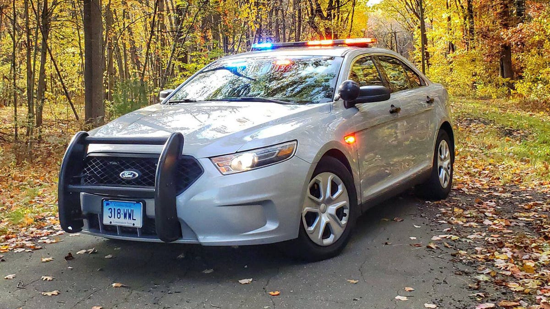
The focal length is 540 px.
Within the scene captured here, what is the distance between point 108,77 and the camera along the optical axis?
2222cm

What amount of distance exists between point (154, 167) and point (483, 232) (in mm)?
3222

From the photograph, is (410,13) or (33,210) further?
(410,13)

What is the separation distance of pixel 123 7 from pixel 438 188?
17.4 meters

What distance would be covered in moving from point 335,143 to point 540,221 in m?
2.69

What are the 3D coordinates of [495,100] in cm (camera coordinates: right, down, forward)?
(938, -232, 2319)

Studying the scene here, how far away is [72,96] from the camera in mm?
27641

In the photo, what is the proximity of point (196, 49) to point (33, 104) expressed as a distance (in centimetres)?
593

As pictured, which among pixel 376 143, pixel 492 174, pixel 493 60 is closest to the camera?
pixel 376 143

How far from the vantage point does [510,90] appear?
76.5 feet

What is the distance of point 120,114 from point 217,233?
28.8ft

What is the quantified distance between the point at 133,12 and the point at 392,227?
808 inches

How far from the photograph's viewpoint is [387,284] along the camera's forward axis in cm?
379

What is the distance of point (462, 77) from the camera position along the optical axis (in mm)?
28859

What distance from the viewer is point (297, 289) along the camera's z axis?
3.69 m

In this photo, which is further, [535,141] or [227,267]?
[535,141]

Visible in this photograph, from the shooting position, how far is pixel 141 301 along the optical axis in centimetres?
353

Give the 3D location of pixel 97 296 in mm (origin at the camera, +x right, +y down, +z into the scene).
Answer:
(-1183, 949, 3635)

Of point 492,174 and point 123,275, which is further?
point 492,174

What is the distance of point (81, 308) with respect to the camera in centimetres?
345

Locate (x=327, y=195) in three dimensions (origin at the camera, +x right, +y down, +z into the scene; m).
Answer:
(0.41, 0.32, 4.25)

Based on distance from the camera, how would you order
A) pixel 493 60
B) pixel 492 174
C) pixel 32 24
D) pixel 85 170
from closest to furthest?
pixel 85 170 → pixel 492 174 → pixel 32 24 → pixel 493 60

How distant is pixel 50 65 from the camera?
90.6 feet
